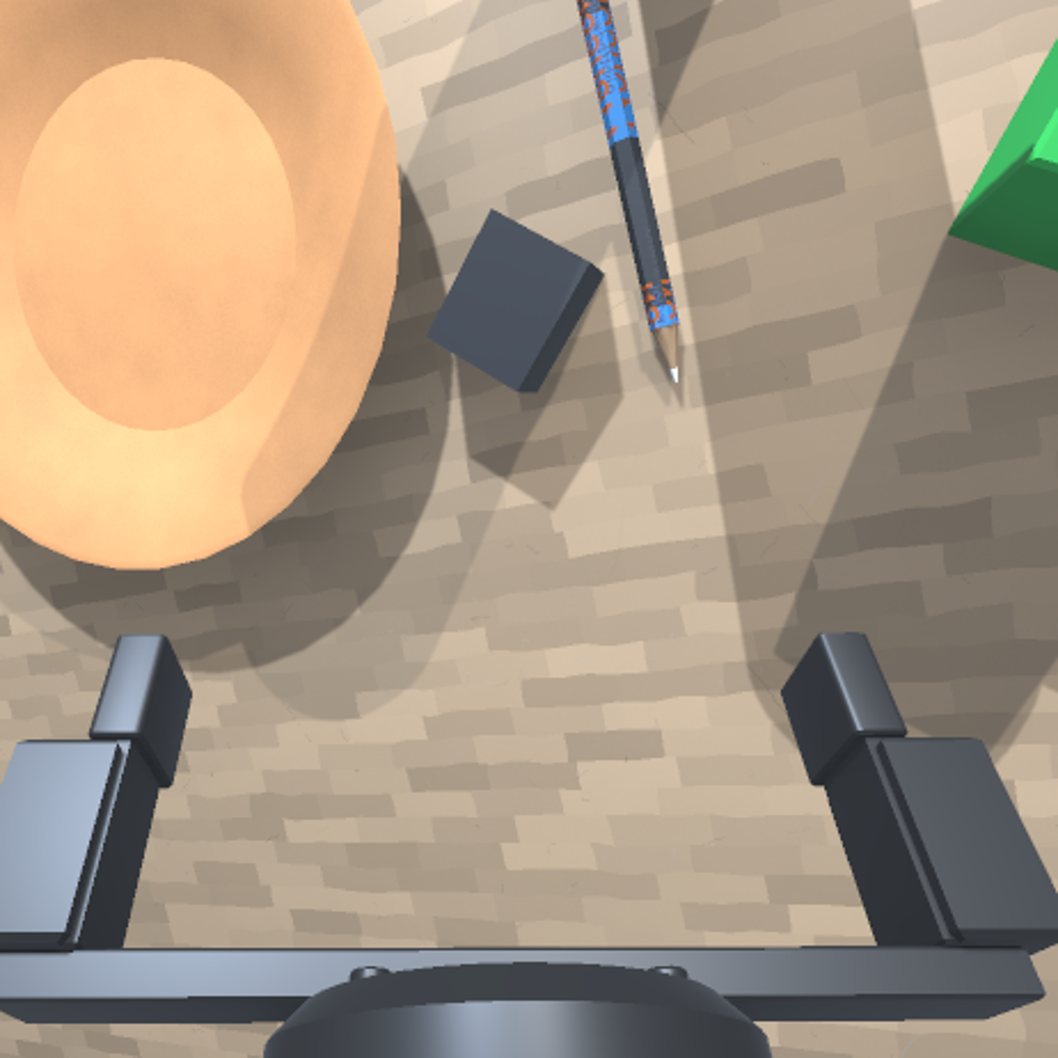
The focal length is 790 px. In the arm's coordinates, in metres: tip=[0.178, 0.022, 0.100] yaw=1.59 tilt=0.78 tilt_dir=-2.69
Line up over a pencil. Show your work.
Pencil: at (619, 117)
Going straight down, the gripper lands at: (597, 559)
Gap right in the image ≈ 0.004 m
Gap up in the image ≈ 0.116 m
Image right, in the arm's axes = (cos(yaw), sin(yaw)) = (cos(1.59), sin(1.59)) = (-0.019, 1.000)
Image up, in the arm's axes = (-sin(yaw), cos(yaw)) = (-1.000, -0.019)
Move = gap right × image right + gap up × image up = 0.004 × (-0.019, 1.000) + 0.116 × (-1.000, -0.019) = (-0.116, 0.002) m
Goal = tip + move = (0.178, 0.022) + (-0.116, 0.002) = (0.062, 0.024) m
Length of the move = √((-0.116)² + 0.002²) = 0.116 m
Lined up before moving (within 0.02 m)? 0.116 ≥ 0.02, so no
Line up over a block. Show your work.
Block: at (514, 303)
Going straight down, the gripper lands at: (597, 559)
Gap right in the image ≈ -0.020 m
Gap up in the image ≈ 0.070 m
Image right, in the arm's axes = (cos(yaw), sin(yaw)) = (cos(1.59), sin(1.59)) = (-0.019, 1.000)
Image up, in the arm's axes = (-sin(yaw), cos(yaw)) = (-1.000, -0.019)
Move = gap right × image right + gap up × image up = -0.020 × (-0.019, 1.000) + 0.070 × (-1.000, -0.019) = (-0.070, -0.021) m
Goal = tip + move = (0.178, 0.022) + (-0.070, -0.021) = (0.108, 0.001) m
Length of the move = √((-0.070)² + (-0.021)²) = 0.073 m
Lined up before moving (within 0.02 m)? 0.073 ≥ 0.02, so no
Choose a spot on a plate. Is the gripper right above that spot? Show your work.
Plate: at (136, 218)
Going straight down, the gripper lands at: (597, 559)
Gap right in the image ≈ -0.156 m
Gap up in the image ≈ 0.106 m
Image right, in the arm's axes = (cos(yaw), sin(yaw)) = (cos(1.59), sin(1.59)) = (-0.019, 1.000)
Image up, in the arm's axes = (-sin(yaw), cos(yaw)) = (-1.000, -0.019)
Move = gap right × image right + gap up × image up = -0.156 × (-0.019, 1.000) + 0.106 × (-1.000, -0.019) = (-0.103, -0.158) m
Goal = tip + move = (0.178, 0.022) + (-0.103, -0.158) = (0.075, -0.136) m
Length of the move = √((-0.103)² + (-0.158)²) = 0.189 m
Lined up (within 0.02 m)? 0.189 ≥ 0.02, so no
